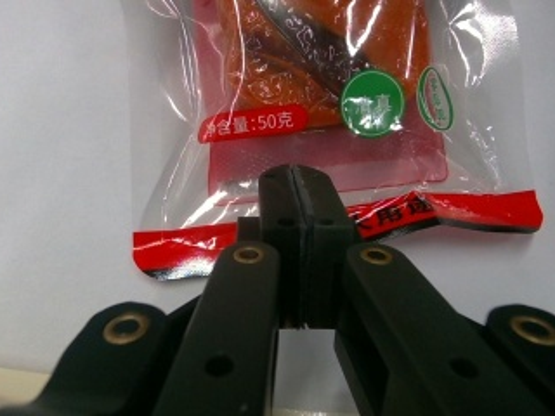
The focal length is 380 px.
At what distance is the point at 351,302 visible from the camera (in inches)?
2.84

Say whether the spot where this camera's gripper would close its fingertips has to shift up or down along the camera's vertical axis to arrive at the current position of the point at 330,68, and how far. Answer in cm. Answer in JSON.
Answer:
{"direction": "up", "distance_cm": 4.0}

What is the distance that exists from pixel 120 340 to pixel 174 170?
71mm

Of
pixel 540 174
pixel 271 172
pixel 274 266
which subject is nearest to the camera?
pixel 274 266

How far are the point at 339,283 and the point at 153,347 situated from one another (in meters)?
0.039

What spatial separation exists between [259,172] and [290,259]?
0.034 metres

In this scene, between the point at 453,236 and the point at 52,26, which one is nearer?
the point at 453,236

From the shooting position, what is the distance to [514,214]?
0.106 m

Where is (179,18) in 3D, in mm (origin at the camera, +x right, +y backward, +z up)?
(-34, -130, 66)

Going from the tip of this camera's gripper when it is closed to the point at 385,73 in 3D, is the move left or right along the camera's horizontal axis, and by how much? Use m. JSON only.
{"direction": "right", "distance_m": 0.023}

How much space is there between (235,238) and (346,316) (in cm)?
3.7

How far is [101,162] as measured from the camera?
0.119 meters

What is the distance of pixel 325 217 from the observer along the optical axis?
3.13 inches

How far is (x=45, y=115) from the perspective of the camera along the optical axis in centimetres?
12.4

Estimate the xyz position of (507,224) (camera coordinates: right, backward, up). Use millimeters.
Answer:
(65, -108, -5)

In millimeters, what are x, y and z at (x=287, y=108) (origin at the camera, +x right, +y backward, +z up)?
(3, -102, 27)

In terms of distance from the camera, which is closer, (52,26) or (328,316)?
(328,316)

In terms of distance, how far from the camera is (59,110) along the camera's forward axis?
12.5 centimetres

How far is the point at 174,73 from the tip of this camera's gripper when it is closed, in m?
0.066

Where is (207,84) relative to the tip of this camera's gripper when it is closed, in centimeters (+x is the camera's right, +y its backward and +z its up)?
(-2.7, -0.1, 3.9)

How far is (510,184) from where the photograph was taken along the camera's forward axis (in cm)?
11.4

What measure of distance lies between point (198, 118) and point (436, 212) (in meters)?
0.074

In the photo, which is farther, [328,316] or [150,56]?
[150,56]

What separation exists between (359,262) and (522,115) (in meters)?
0.095

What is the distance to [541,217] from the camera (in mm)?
109

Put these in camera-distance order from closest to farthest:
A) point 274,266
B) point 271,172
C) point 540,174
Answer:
point 274,266, point 271,172, point 540,174

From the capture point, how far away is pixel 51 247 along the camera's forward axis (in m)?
0.110
